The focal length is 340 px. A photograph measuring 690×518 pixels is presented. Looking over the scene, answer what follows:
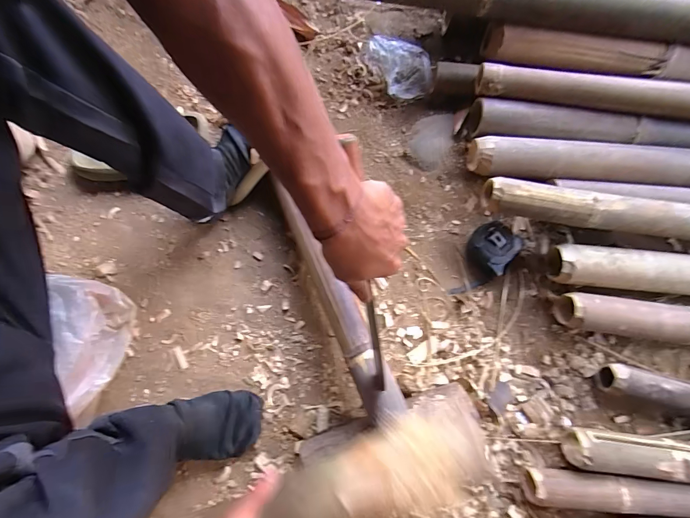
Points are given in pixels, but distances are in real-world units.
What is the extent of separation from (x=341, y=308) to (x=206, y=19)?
0.398m

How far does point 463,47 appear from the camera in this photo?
681 millimetres

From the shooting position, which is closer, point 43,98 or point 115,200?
point 43,98

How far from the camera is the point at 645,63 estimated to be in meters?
0.634

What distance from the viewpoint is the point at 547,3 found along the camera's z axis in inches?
22.86

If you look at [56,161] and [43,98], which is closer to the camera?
[43,98]

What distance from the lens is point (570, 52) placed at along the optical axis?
0.648m

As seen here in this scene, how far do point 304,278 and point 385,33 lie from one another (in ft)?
1.717

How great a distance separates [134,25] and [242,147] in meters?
0.436

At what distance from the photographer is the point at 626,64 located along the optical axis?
643 mm

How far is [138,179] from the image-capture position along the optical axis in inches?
17.88

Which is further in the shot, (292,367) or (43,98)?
(292,367)

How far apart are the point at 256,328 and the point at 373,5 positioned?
689 millimetres

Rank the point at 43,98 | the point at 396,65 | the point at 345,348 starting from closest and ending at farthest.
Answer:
1. the point at 43,98
2. the point at 345,348
3. the point at 396,65

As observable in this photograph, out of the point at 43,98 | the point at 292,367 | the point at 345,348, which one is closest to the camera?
the point at 43,98

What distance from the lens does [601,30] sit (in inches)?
23.92

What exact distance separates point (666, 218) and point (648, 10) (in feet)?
1.152

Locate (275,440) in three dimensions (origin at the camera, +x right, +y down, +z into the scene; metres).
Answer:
(-0.112, 0.291, 0.551)

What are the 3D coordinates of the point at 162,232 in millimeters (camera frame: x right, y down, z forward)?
(-331, -49, 620)

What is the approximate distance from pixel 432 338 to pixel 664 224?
0.417 meters

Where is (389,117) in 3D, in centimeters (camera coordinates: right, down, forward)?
(9.0, -28.3, 68.6)

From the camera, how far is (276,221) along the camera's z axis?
62.3 centimetres

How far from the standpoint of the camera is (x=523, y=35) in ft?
2.078
